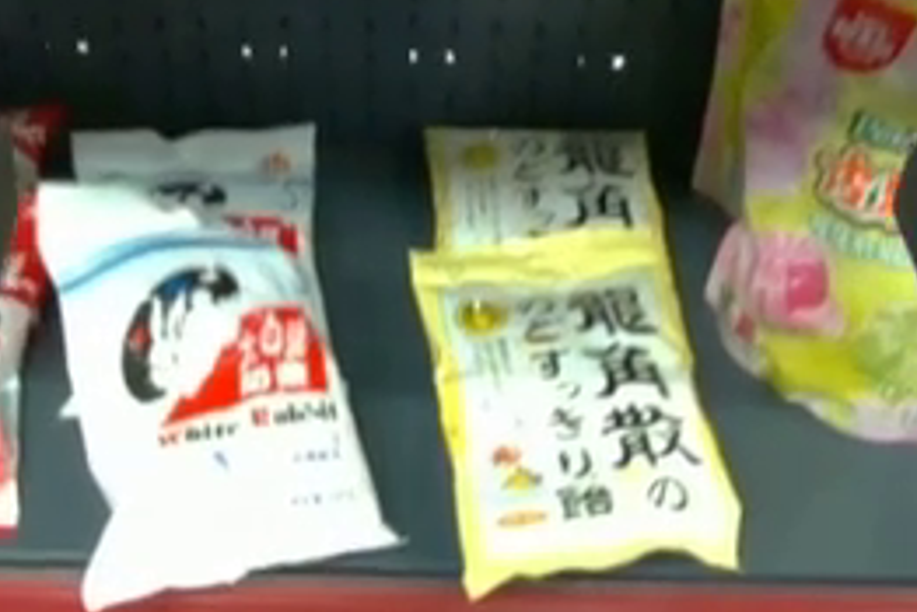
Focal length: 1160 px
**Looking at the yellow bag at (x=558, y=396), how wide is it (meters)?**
around 0.114 meters

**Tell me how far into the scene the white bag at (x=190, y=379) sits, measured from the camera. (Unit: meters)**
around 0.500 meters

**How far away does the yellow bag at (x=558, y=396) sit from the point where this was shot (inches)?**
around 20.4 inches

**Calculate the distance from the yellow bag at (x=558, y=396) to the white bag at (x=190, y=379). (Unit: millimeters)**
around 162 millimeters

